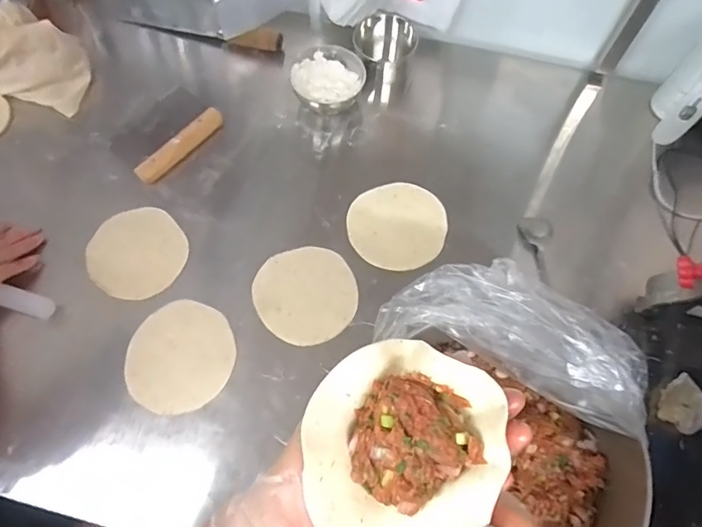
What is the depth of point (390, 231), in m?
0.703
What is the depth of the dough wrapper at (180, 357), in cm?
62.3
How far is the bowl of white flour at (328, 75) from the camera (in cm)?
76.2
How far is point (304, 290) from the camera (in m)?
0.657
